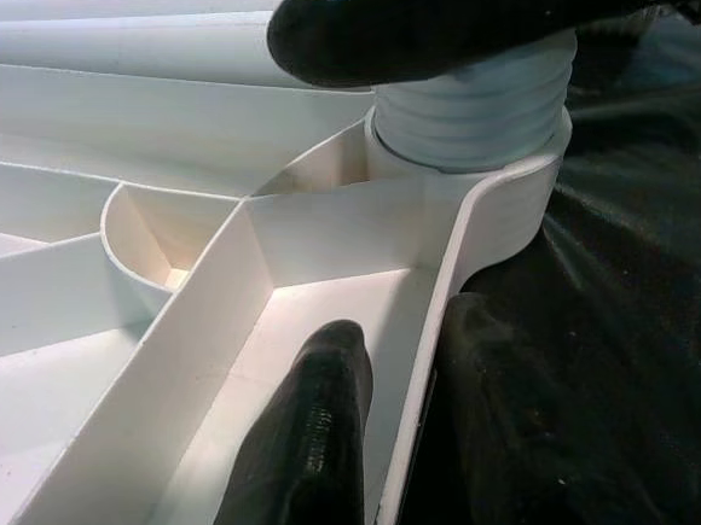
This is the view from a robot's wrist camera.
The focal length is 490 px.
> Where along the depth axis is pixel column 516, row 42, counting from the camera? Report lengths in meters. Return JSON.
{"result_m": 0.086}
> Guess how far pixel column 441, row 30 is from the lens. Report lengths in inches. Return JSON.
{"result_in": 3.2}
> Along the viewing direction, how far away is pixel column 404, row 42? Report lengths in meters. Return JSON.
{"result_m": 0.085}
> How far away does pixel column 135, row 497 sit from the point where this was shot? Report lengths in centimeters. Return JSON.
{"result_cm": 10.4}
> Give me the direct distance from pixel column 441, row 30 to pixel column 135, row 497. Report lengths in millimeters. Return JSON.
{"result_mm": 109}
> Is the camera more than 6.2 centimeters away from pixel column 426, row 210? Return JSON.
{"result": true}
